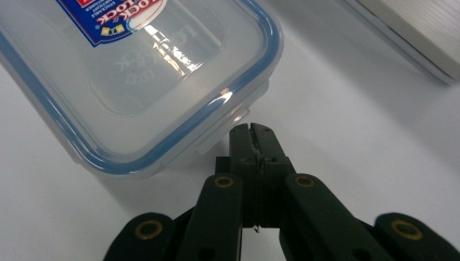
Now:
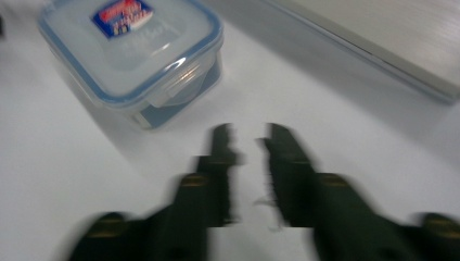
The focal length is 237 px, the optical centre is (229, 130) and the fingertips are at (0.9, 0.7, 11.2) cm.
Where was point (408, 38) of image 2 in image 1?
[423, 0]
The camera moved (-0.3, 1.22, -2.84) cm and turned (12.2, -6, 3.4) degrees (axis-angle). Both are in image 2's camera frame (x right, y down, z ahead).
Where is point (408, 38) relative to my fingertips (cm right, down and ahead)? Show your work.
Match in image 1: (423, 0)
Lens distortion: small
Without the rotation = (423, 0) rotated by (-12.2, 6, -3.4) degrees = (439, 40)
Parallax in x = 439 - 408 = 31 px
Pixels from centre = 439 - 229 = 210 px
Depth = (focal length * move right - pixels from centre * move ahead) / parallax = (237 * (-0.3) - 210 * (-2.84)) / 31 = (-71.1 - (-596.4)) / 31 = 525.3 / 31 = 16.9 cm
Right of the camera = (x - centre x) * depth / focal length = (408 - 229) * 16.9 / 237 = 12.8 cm
Down from the camera = (y - centre y) * depth / focal length = (38 - 130) * 16.9 / 237 = -6.6 cm
From the fingertips = (right, down, depth) - fingertips = (12.8, -6.6, 16.9) - (0.9, 0.7, 11.2) = (11.9, -7.3, 5.7) cm
Between the fingers? no
